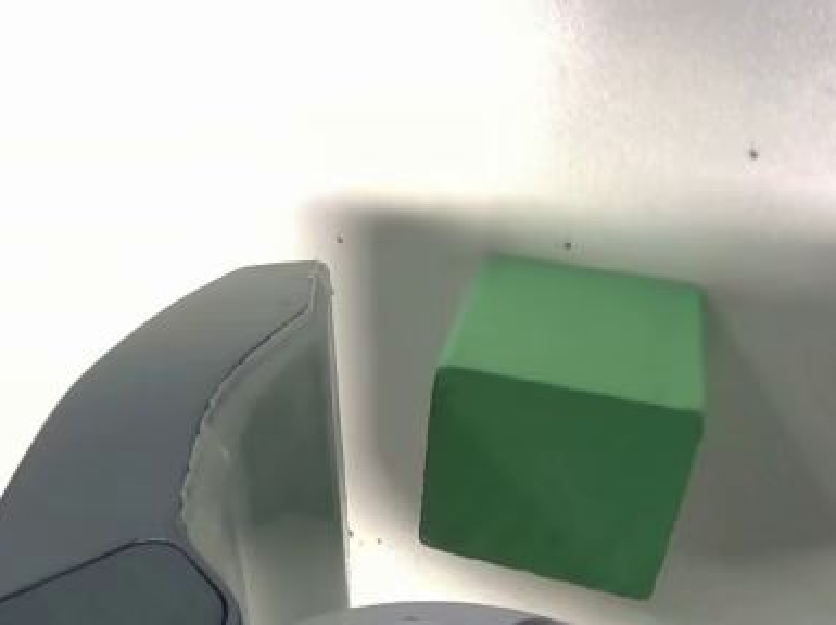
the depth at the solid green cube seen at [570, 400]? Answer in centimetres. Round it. About 12 cm from the camera.
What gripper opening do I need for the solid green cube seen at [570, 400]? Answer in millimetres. Best guess: 39 mm.
